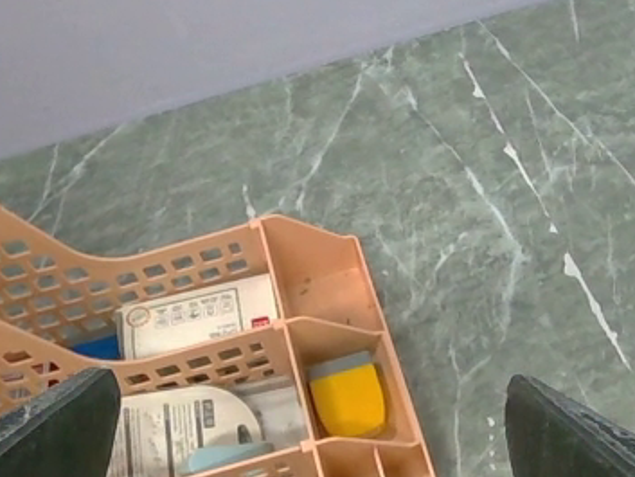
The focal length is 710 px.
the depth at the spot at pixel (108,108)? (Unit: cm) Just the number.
67.3
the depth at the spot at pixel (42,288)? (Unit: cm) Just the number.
47.9
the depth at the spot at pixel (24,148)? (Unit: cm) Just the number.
68.2
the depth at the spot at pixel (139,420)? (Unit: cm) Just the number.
44.8
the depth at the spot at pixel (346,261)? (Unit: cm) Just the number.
53.2
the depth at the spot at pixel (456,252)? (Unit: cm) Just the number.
54.3
